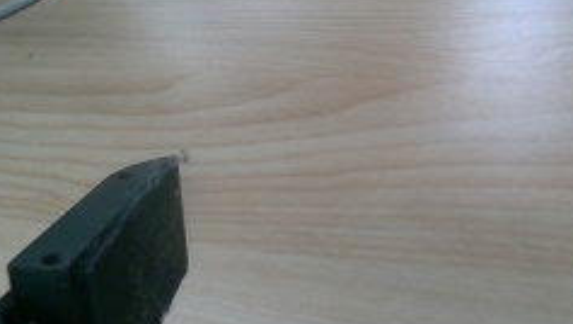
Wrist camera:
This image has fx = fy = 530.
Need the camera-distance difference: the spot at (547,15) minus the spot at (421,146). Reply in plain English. The spot at (547,15) is farther by 3.9 centimeters.
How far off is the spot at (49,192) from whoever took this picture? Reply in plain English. 20.3 centimeters.
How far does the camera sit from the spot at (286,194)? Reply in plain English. Maybe 18.0 centimeters.
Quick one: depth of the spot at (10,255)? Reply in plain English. The camera is 18.6 centimeters from the spot at (10,255).
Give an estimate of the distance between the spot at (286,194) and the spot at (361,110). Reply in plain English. Approximately 4.8 centimeters.
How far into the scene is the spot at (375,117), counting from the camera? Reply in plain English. Close to 19.7 centimeters.
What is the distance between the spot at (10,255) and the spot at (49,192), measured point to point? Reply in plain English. It's about 2.7 centimeters.
